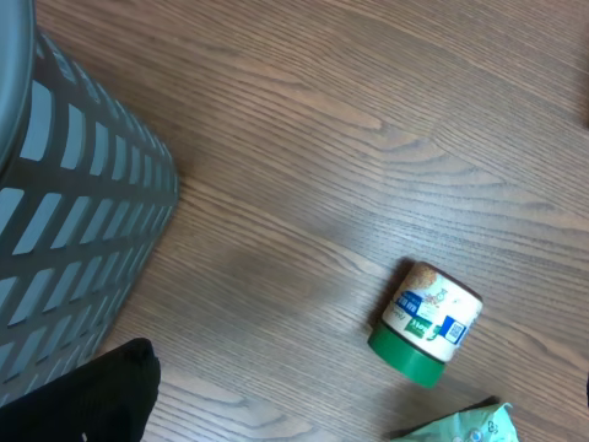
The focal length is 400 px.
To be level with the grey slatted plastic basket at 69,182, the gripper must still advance 7 cm.
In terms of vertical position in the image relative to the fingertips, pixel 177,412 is further down.
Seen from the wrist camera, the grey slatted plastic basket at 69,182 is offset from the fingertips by 11 cm left.
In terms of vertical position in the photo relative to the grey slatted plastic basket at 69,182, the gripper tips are further down.
